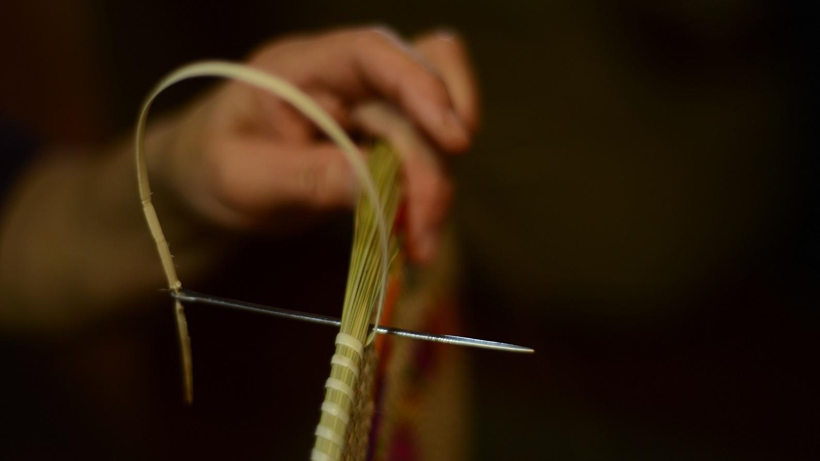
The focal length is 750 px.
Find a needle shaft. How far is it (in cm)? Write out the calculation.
Location: (339, 321)
Edges: (171, 294), (533, 351)
Size in pixels = √((533 - 171)² + (351 - 294)²) = 366 px
Real size ≈ 6.2 cm
Distance from the camera = focal length × real size / size in pixels = 750 × 6.2 / 366 = 12.7 cm
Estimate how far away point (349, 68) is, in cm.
17.9
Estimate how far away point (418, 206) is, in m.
0.182
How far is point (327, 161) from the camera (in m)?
0.173
